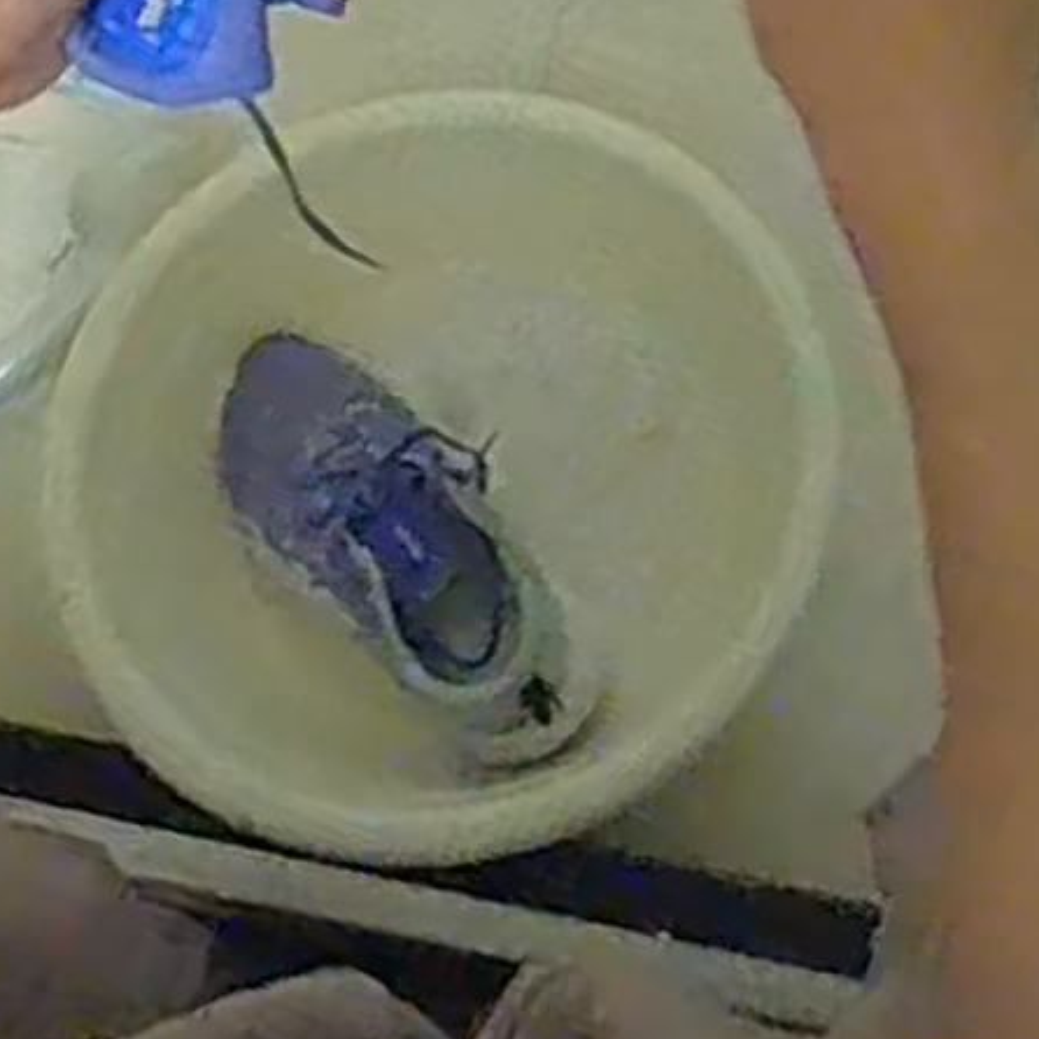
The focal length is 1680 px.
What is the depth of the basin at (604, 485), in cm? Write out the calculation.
Opposite edges: (41, 480), (837, 480)
Actual span ~ 38.2 cm
Span in pixels = 837 - 41 = 796 px
Depth = focal length * actual span / span in pixels = 1680 * 38.2 / 796 = 80.6 cm
